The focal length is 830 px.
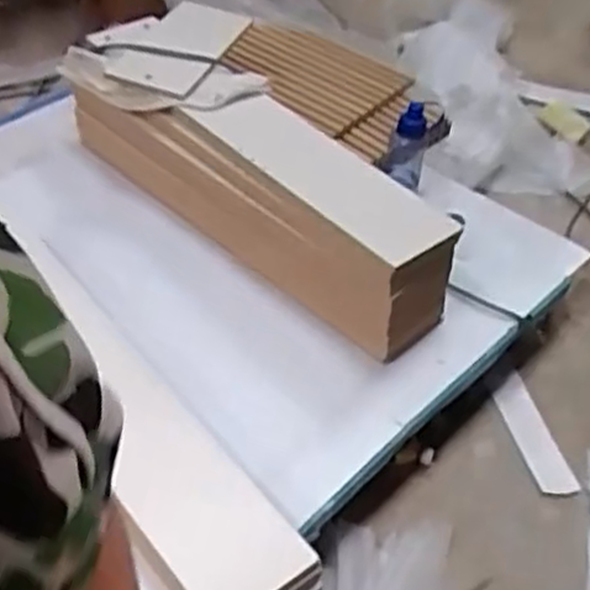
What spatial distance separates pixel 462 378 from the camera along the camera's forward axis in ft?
4.917

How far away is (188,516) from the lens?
3.750 feet

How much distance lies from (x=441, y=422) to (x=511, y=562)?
12.26 inches

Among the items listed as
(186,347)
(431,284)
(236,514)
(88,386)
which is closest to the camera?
(88,386)

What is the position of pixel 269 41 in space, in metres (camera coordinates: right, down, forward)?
(-0.062, -0.611, 2.018)

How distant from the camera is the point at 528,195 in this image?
2.319 metres

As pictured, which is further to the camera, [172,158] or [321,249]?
[172,158]

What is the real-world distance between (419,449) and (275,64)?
1016 mm

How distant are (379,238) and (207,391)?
61.1 cm

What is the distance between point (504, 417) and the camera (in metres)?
1.654

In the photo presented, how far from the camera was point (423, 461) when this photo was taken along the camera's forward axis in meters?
1.559

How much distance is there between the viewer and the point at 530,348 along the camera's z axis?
69.48 inches

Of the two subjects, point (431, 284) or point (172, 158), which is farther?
point (172, 158)

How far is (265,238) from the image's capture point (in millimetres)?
1608

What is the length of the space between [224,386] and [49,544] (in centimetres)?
153.4

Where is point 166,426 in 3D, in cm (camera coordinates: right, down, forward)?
(-19.3, 19.6, 123.2)

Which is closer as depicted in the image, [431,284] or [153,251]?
[431,284]

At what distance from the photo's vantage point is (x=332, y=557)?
1.365 metres

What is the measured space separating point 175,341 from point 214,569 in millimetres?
856

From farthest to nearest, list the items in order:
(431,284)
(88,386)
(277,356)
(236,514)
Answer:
1. (277,356)
2. (431,284)
3. (236,514)
4. (88,386)

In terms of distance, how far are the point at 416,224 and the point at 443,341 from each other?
0.838ft

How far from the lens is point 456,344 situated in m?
1.530

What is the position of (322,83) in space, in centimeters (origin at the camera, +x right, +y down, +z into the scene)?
(6.7, -52.0, 206.1)
